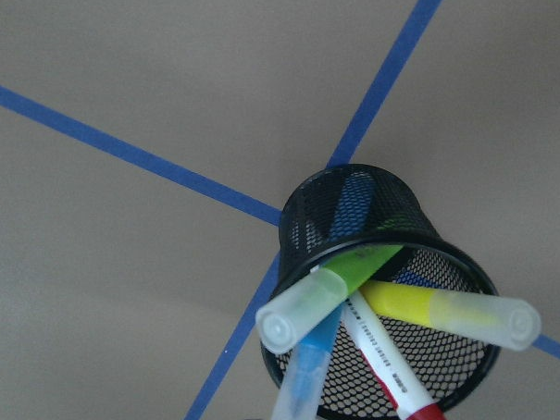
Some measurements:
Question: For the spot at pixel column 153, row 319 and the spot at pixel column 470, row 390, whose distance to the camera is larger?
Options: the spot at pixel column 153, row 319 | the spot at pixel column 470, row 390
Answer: the spot at pixel column 153, row 319

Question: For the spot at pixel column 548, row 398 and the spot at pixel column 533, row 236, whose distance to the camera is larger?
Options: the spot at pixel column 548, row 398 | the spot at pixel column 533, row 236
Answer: the spot at pixel column 548, row 398

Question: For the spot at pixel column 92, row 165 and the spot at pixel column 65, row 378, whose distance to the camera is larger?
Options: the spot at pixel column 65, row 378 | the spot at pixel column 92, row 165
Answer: the spot at pixel column 65, row 378

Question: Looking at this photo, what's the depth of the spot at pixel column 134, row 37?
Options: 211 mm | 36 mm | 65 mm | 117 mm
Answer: 211 mm

